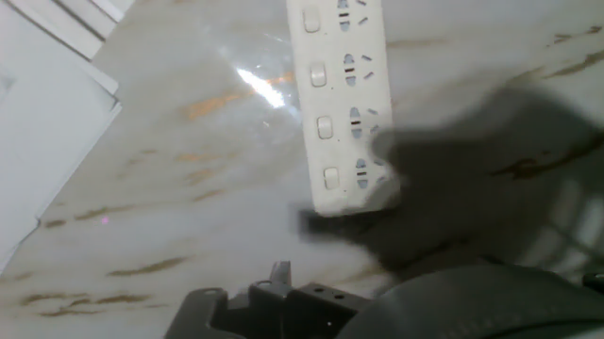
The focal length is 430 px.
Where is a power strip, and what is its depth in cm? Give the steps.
Location: (336, 26)
Edge pixels: (301, 109), (390, 99)
Apparent span = sqrt((390 - 301)^2 + (109 - 99)^2) = 90 px
Real span ≈ 7.1 cm
Depth = focal length * real span / apparent span = 430 * 7.1 / 90 = 33.9 cm
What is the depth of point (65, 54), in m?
0.365
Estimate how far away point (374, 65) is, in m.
0.336
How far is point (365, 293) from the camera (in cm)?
39.0
